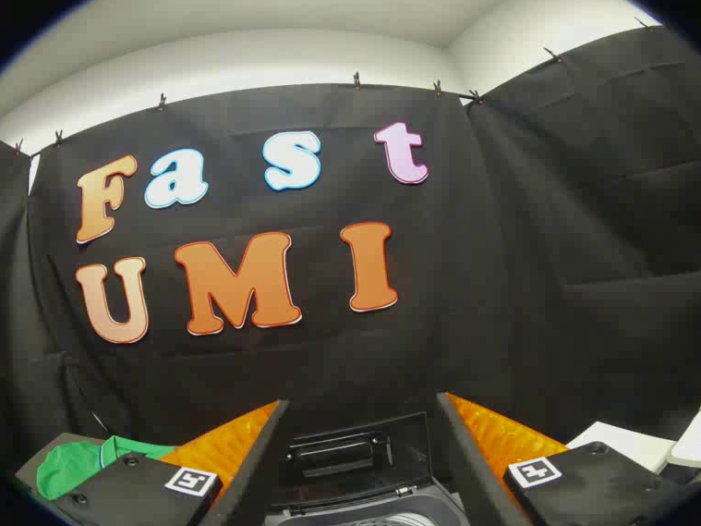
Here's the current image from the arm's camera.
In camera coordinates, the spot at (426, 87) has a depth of 143 cm.
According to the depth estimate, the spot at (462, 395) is 99 cm from the camera.
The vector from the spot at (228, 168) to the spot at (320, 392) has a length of 92 cm.
